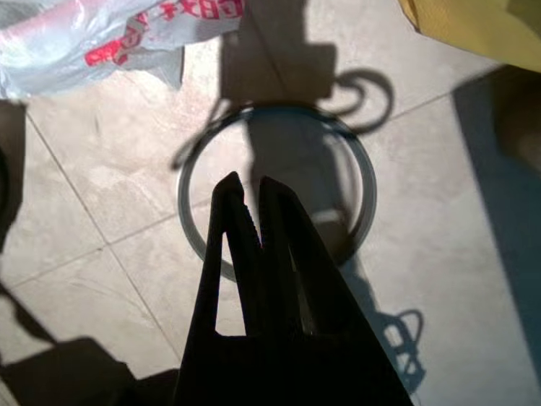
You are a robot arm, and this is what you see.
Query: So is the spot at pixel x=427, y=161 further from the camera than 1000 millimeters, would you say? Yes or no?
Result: No.
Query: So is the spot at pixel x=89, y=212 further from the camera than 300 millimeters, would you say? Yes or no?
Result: Yes.
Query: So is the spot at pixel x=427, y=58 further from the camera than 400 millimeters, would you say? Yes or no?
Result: Yes.
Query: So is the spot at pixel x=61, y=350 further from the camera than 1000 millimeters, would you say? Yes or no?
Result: No.
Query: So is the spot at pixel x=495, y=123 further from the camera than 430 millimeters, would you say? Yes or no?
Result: Yes.
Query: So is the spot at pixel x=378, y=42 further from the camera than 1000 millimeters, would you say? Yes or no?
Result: No.
